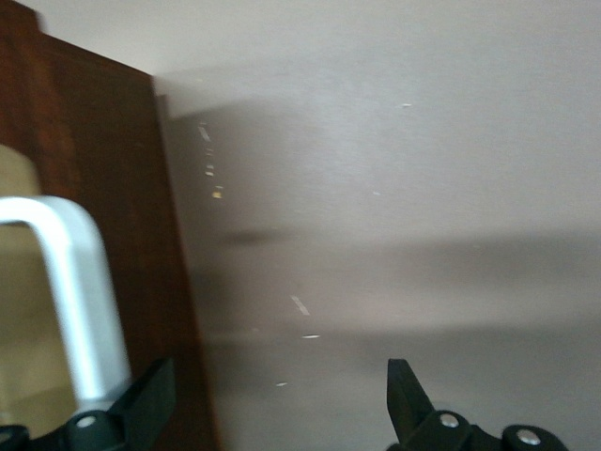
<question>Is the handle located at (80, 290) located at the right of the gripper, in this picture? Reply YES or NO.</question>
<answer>NO</answer>
